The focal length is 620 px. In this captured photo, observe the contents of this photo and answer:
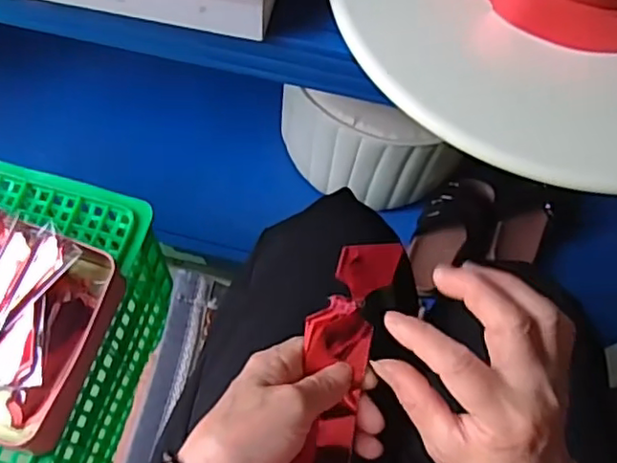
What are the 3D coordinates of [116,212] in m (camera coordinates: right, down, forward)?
(-0.226, -0.022, 0.705)

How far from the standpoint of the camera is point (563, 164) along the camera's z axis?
487mm

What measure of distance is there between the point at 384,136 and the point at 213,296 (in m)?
0.374

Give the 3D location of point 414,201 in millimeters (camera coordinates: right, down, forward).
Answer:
(165, -48, 1015)

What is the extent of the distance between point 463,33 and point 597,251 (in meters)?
0.634

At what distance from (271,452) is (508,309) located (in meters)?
0.135

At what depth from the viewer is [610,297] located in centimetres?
104.3

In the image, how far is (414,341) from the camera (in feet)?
1.039

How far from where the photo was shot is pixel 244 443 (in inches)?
12.19

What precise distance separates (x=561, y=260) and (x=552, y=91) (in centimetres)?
57.3

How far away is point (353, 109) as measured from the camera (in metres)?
0.854

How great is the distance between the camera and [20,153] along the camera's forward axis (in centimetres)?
115.8

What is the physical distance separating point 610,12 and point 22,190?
611mm

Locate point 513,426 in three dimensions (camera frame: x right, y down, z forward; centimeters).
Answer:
(9.3, 9.0, 29.9)

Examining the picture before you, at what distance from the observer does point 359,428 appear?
0.367 metres

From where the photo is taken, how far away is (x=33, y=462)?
0.578m

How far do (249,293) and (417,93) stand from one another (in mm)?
222

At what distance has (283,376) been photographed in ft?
1.149
